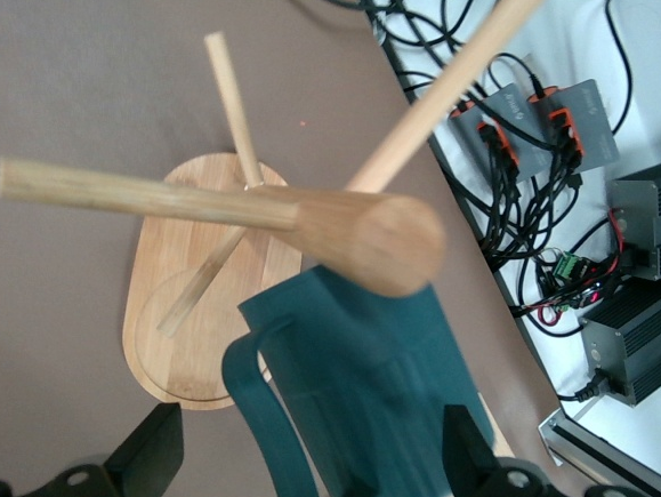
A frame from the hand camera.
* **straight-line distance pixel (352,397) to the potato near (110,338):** No potato in view.
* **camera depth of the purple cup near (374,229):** No purple cup visible.
* **distance between pixel (598,219) and the cup near (371,373):** 50 cm.
